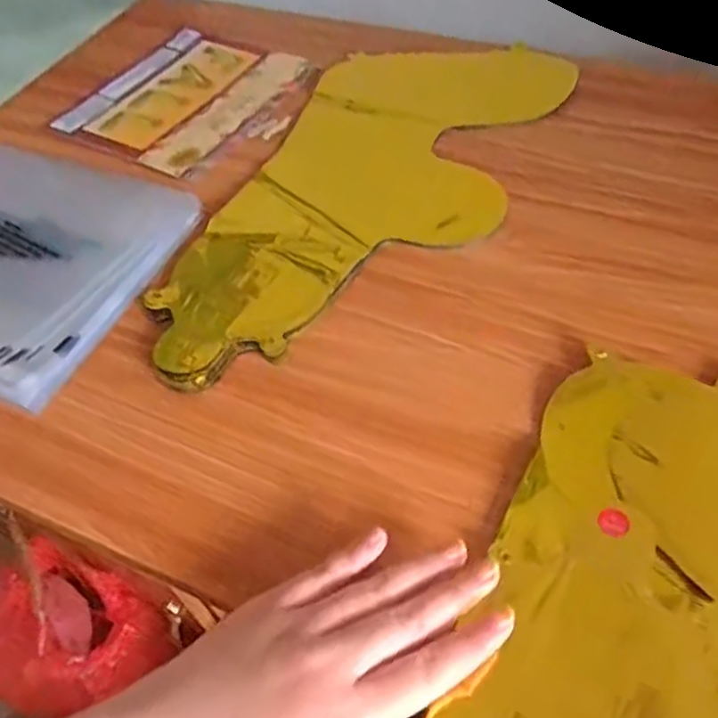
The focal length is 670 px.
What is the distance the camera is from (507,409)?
38.5 centimetres

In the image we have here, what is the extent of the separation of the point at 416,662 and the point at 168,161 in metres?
0.427

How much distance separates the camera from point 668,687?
11.46 inches

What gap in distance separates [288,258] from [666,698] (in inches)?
13.31

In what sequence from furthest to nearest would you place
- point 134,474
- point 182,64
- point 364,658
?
point 182,64
point 134,474
point 364,658

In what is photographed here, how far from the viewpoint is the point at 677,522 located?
0.335 metres

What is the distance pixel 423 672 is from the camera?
0.281 meters

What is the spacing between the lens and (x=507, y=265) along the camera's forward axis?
45.2 cm

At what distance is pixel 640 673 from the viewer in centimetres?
29.5

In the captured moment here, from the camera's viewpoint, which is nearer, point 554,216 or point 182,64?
point 554,216

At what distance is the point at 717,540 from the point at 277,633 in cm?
21.4

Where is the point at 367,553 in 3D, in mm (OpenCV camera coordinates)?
(4, 91, 315)

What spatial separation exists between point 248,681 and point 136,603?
0.373 m

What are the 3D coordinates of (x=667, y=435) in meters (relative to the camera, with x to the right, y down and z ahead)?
(0.167, 0.041, 0.365)

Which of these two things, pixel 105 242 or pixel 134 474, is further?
pixel 105 242

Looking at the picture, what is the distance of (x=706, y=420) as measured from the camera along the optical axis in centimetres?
36.8

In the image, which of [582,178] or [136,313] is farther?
[582,178]

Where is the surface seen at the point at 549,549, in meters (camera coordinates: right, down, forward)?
(0.093, 0.093, 0.330)

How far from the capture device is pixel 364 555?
0.315 metres

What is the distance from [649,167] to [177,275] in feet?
1.168

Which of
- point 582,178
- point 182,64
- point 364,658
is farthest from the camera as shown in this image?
point 182,64

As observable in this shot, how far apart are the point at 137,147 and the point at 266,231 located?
0.156 meters

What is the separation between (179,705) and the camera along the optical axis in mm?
274
